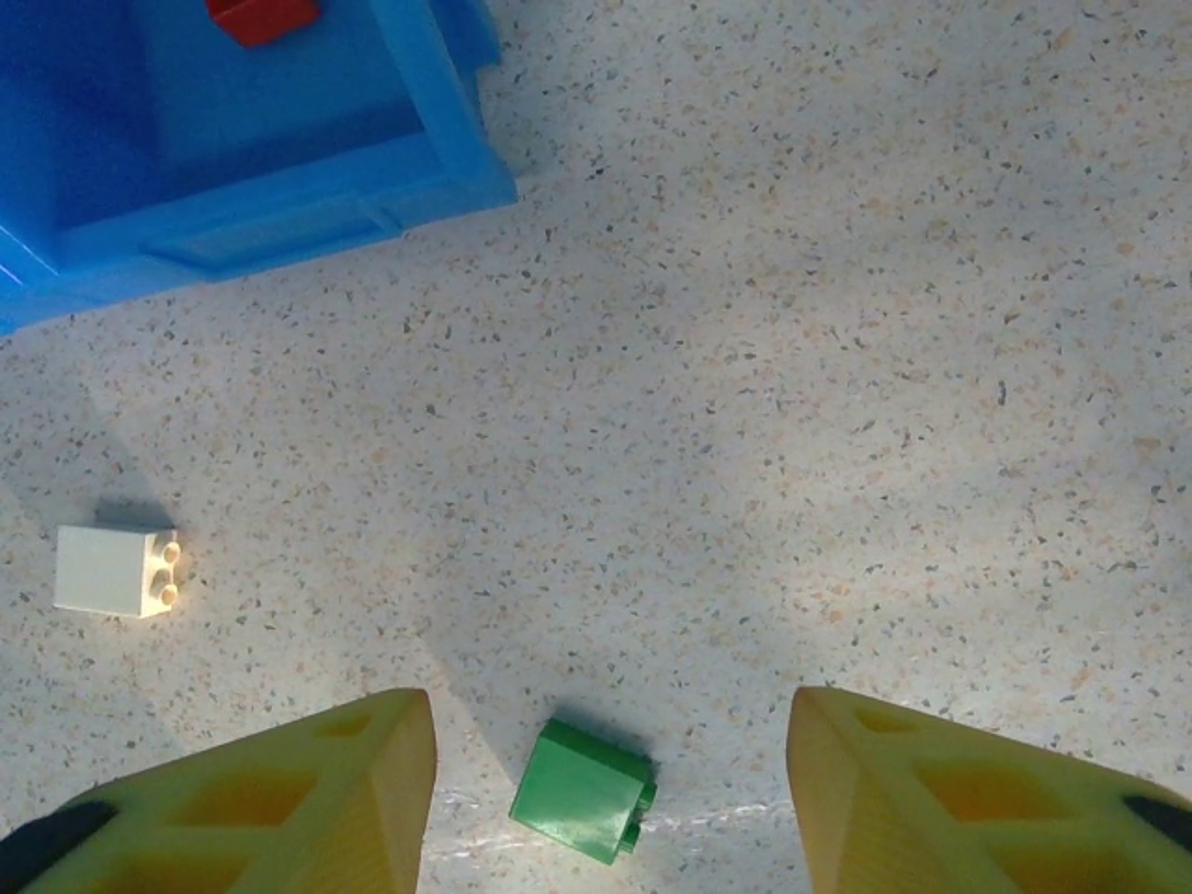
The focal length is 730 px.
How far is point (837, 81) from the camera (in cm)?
23.9
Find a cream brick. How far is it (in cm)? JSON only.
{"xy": [118, 572], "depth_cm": 26.7}
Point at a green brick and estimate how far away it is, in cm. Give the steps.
Location: (582, 792)
Endpoints: (527, 766), (641, 816)
Apparent size = √((641 - 527)² + (816 - 766)²) = 124 px
True size ≈ 4.1 cm
Distance = focal length · true size / apparent size = 730 · 4.1 / 124 = 24.1 cm
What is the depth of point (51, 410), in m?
0.290
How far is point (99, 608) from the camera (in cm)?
26.9
